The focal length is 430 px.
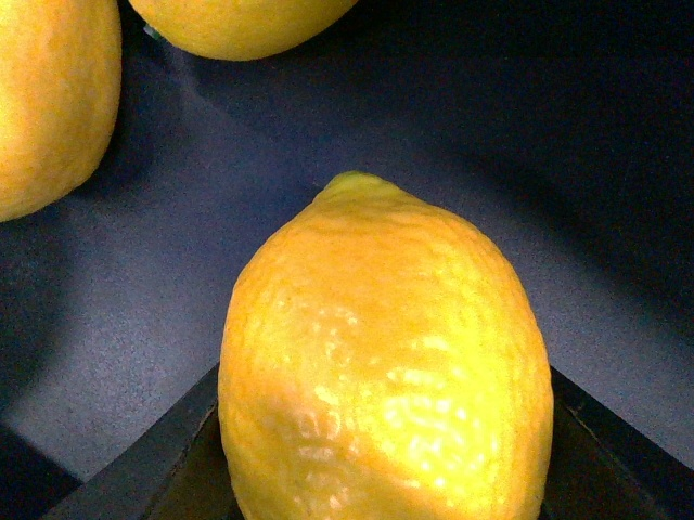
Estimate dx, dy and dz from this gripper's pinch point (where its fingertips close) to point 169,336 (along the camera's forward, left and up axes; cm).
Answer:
(2.1, 5.8, 0.2)

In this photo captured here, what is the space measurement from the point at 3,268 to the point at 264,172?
81 millimetres

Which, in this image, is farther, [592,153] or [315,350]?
[592,153]

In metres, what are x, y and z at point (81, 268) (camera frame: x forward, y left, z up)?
(0.122, 0.076, -0.001)

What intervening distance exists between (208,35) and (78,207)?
0.214ft

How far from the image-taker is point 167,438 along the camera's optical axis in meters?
0.07

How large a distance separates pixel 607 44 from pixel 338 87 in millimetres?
74

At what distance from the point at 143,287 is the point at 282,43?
75 millimetres

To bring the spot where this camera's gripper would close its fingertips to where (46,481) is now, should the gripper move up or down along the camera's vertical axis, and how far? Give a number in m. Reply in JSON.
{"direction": "down", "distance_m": 0.041}

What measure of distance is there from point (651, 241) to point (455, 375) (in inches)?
3.50

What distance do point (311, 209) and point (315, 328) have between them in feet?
0.08

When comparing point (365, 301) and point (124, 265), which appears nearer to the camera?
point (365, 301)

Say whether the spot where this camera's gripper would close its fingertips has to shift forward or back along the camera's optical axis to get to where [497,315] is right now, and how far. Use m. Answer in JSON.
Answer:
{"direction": "back", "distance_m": 0.034}

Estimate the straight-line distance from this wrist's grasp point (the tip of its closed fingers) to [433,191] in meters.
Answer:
0.05

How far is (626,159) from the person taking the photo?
0.12 metres

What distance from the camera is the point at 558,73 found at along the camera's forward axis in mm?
116

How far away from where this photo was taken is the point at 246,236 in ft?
0.39

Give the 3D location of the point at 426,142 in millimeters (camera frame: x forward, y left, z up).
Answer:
(118, -22, 34)

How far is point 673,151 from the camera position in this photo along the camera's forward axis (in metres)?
0.12

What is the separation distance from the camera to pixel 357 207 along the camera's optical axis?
75 millimetres

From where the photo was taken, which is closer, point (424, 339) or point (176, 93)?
point (424, 339)

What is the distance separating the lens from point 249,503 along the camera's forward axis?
6.6 centimetres

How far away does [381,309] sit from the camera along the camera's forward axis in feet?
0.20

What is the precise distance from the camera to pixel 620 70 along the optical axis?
116 mm

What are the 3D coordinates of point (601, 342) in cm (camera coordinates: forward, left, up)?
(11.5, -6.8, -2.1)
